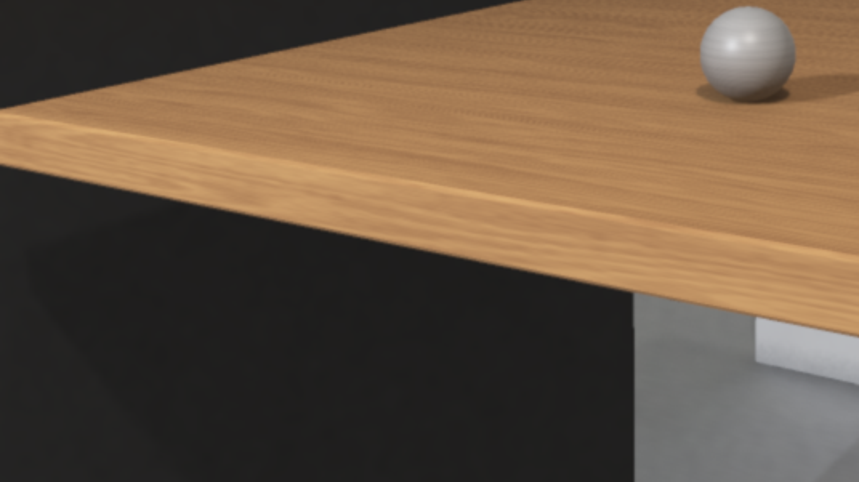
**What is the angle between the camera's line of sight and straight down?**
73°

